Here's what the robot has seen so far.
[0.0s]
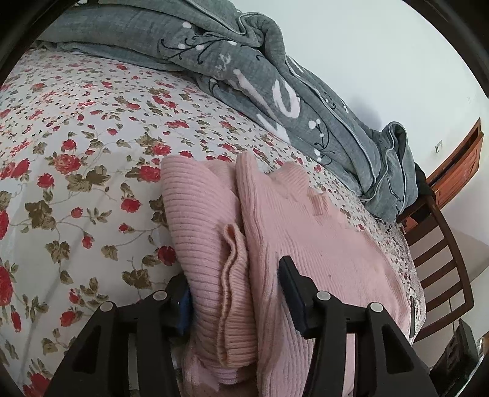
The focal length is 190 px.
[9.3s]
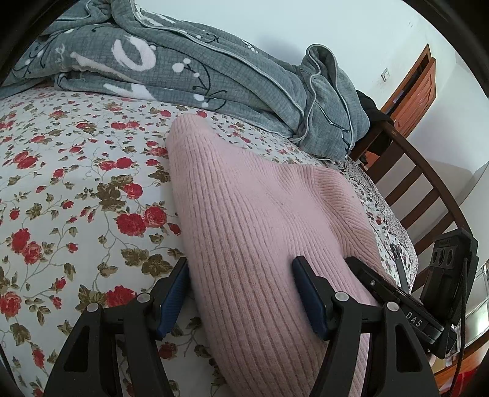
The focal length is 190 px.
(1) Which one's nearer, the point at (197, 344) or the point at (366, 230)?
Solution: point at (197, 344)
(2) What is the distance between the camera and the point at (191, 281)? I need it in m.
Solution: 0.103
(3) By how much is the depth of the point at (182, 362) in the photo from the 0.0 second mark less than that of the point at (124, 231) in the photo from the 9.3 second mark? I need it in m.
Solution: 0.043
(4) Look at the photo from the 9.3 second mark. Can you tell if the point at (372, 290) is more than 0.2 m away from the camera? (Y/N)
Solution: N.
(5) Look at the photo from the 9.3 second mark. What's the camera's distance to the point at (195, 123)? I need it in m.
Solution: 0.181
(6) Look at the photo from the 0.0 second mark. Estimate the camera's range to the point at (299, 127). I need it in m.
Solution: 0.390
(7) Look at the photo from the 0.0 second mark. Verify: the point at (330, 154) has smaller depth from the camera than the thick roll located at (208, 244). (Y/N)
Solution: N.
